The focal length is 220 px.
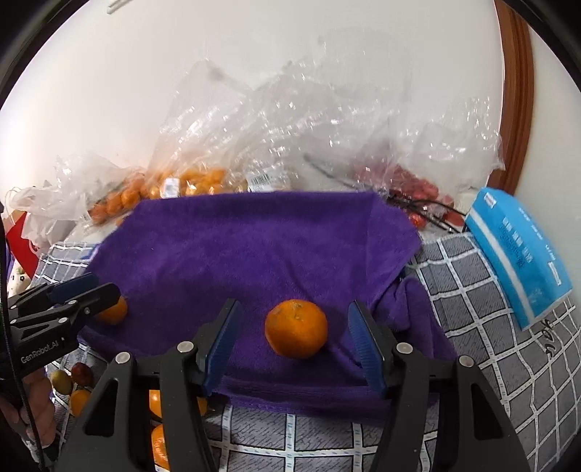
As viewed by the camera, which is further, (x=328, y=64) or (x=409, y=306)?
(x=328, y=64)

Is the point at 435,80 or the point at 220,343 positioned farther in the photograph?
the point at 435,80

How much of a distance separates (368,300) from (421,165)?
0.799 feet

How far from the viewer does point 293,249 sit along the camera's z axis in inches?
8.82

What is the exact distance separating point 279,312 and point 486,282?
0.200 m

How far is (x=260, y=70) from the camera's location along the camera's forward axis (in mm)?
276

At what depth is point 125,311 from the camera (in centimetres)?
16.3

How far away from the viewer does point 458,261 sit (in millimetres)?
189

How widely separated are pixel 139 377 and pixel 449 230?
11.95 inches

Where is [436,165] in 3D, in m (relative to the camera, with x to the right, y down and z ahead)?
(0.214, -0.124, 0.272)

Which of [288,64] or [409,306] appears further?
[288,64]

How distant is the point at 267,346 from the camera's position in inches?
5.94

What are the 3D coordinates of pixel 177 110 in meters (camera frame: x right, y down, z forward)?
(-0.179, -0.208, 0.260)

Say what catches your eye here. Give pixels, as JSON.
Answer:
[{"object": "blue tissue pack", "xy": [515, 250]}]

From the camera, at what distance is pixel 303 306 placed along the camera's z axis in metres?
0.143

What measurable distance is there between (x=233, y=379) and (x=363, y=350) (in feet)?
0.245

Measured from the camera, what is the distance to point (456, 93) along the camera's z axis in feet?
0.831

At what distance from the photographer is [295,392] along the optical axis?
0.326 feet
